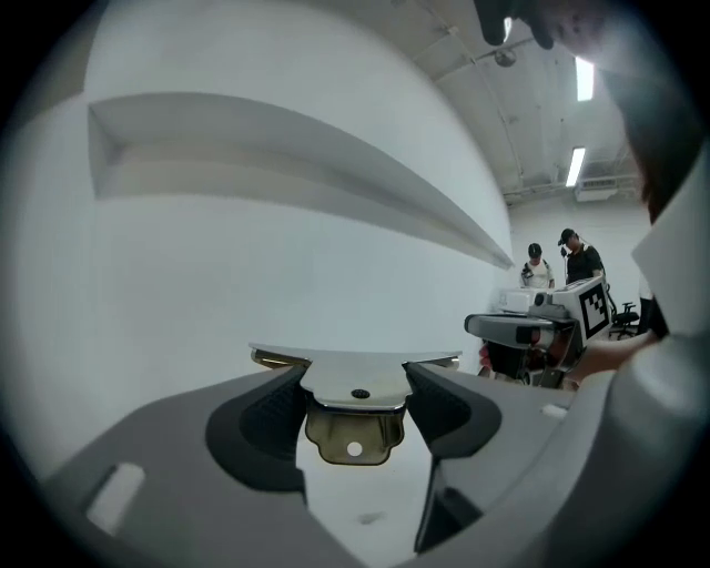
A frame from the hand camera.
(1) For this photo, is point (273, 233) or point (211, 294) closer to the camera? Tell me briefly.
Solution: That's point (211, 294).
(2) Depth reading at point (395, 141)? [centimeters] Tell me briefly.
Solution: 39.7 centimetres, roughly.
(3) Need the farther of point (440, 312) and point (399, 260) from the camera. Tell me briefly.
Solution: Looks like point (440, 312).
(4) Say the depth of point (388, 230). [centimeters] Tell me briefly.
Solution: Approximately 60.1 centimetres.
